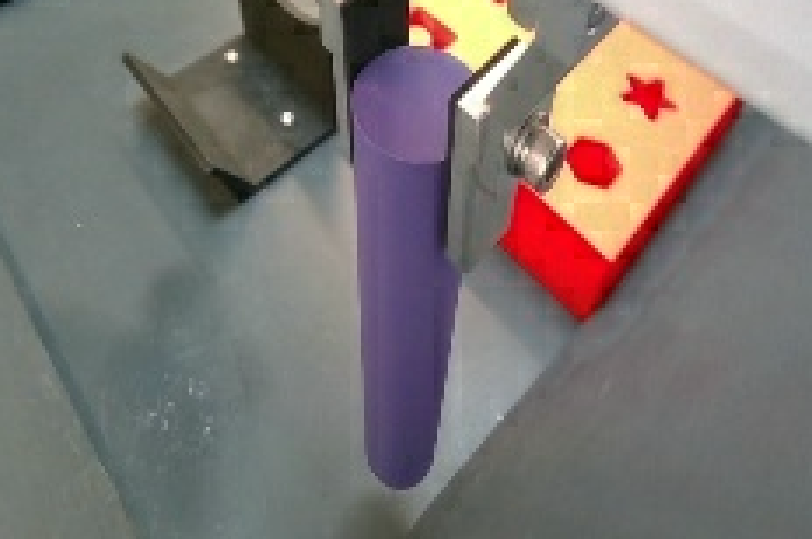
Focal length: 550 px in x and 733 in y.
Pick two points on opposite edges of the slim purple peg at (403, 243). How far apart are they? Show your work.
Actual size ≈ 14.7 cm
Opposite edges: (395, 488), (410, 50)
Size in pixels = √((410 - 395)² + (488 - 50)²) = 438 px
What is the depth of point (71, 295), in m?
0.342
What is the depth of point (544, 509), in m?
0.231
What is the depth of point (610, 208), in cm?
32.2
